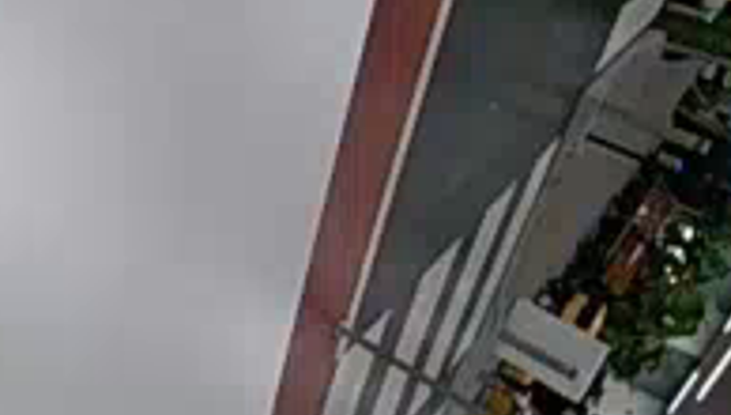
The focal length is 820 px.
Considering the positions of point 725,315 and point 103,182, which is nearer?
point 103,182

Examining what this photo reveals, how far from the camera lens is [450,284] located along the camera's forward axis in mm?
5271

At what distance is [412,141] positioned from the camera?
3.457 meters

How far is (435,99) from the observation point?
3464mm

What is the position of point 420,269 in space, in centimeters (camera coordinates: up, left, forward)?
(-33.2, -26.7, 446.4)

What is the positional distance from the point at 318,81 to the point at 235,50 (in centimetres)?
11.3

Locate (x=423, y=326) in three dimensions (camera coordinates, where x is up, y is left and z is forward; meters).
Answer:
(-0.728, -0.332, 5.140)

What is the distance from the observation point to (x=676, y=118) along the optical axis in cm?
916.9

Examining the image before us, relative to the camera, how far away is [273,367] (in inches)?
27.86

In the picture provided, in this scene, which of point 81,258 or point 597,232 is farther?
point 597,232

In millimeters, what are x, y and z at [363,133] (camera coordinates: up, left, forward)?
(261, 19, 2979)

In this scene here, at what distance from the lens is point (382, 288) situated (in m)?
4.041

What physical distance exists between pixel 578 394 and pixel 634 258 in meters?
2.865

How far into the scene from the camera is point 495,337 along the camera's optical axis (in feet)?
24.346

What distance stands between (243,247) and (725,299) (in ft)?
34.388

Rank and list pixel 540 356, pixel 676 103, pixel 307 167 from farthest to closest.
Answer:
1. pixel 676 103
2. pixel 540 356
3. pixel 307 167

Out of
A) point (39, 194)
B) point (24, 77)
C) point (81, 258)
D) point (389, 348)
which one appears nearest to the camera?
point (24, 77)

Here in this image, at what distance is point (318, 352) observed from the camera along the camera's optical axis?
3.695 metres

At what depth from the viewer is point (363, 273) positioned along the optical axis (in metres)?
3.671

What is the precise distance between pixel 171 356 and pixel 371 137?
257.6 cm

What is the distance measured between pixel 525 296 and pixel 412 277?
141.93 inches

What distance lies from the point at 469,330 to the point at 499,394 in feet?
5.409

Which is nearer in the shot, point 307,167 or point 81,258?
point 81,258
